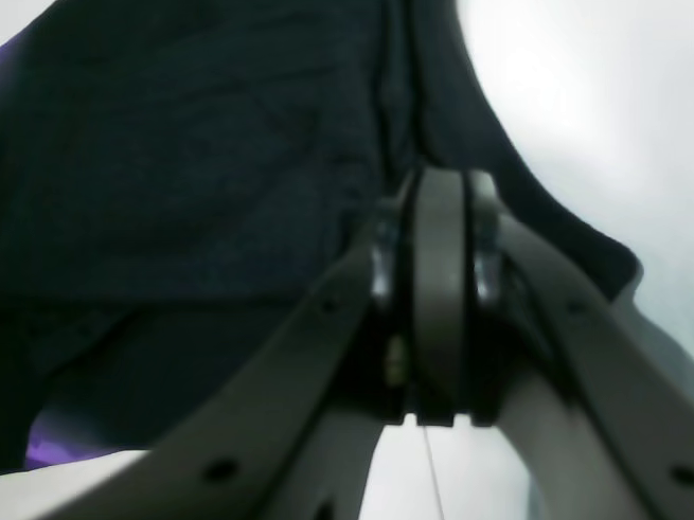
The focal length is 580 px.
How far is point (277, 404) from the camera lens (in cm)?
7.1

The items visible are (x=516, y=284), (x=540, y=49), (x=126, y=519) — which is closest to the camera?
(x=126, y=519)

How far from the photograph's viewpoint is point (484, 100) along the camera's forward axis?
0.170 m

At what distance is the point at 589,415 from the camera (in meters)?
0.064

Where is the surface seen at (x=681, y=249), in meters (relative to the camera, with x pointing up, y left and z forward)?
(0.003, -0.093, 0.149)

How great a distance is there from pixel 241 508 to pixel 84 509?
0.047 ft

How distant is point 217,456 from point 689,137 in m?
0.148

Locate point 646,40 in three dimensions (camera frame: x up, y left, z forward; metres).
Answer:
(0.063, -0.085, 0.154)

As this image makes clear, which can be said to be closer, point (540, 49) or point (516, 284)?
point (516, 284)

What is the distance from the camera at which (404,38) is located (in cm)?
17.8

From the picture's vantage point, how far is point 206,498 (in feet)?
0.191

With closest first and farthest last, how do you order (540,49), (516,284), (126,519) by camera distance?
(126,519), (516,284), (540,49)

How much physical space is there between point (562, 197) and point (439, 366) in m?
0.096

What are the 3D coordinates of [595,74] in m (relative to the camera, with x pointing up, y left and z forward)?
(0.055, -0.073, 0.162)

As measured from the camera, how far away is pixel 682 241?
0.489 ft

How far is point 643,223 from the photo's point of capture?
0.507 ft

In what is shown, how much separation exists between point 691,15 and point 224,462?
0.537 feet

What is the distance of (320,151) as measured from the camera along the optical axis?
7.65 inches

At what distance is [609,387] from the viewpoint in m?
0.066

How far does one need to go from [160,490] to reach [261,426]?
12 millimetres

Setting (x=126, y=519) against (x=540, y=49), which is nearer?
(x=126, y=519)

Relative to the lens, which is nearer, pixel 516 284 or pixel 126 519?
pixel 126 519

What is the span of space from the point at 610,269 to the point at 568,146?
0.039 m
